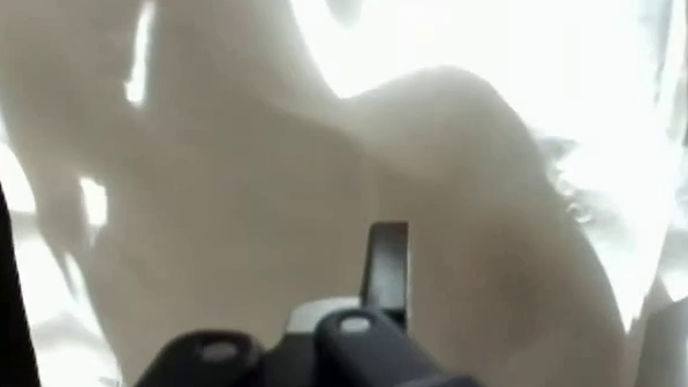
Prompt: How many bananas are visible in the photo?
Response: There are no bananas visible in the photo.

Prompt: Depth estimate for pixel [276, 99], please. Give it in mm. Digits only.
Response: 202

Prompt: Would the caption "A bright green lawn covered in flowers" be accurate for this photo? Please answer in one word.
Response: No

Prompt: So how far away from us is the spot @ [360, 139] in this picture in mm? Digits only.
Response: 201

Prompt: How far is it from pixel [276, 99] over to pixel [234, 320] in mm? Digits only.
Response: 65

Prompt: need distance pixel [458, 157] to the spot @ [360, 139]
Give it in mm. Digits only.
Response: 24

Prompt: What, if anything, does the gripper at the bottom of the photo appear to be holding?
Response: The gripper does not visibly appear to be holding any object.

